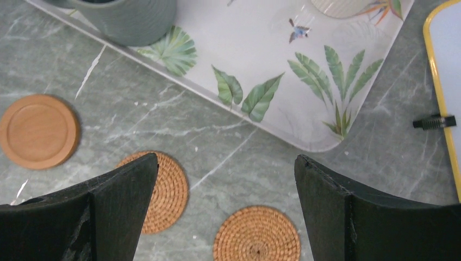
### Relative to my fingertips, how far to the side is the tan coaster @ (x=256, y=236)?
3.3 centimetres to the right.

### Tell me if the smooth coaster @ (x=39, y=123) is further right than the fingers. (yes/no)
No.

### gripper to the leaf-print tray @ (x=280, y=62): go left or go right?
Right.

